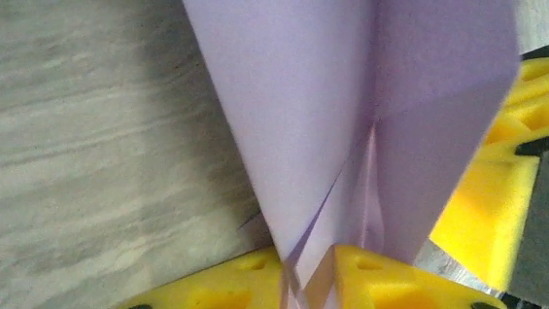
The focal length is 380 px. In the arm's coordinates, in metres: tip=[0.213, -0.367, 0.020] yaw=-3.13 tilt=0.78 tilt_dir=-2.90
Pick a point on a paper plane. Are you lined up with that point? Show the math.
Paper plane: pixel (309, 35)
Spot straight below the gripper: (309, 266)
Offset right in the picture ≈ 0.000 m
Offset up in the picture ≈ 0.055 m
Picture right, in the arm's axes = (cos(yaw), sin(yaw)) = (cos(-3.13), sin(-3.13)) = (-1.000, -0.012)
Picture up, in the arm's axes = (-sin(yaw), cos(yaw)) = (0.012, -1.000)
Move = offset right × picture right + offset up × picture up = 0.000 × (-1.000, -0.012) + 0.055 × (0.012, -1.000) = (0.001, -0.055) m
Target = tip + move = (0.213, -0.367) + (0.001, -0.055) = (0.214, -0.422) m
Distance to move = √(0.001² + (-0.055)²) = 0.055 m
Lined up (within 0.02 m)? 0.055 ≥ 0.02, so no
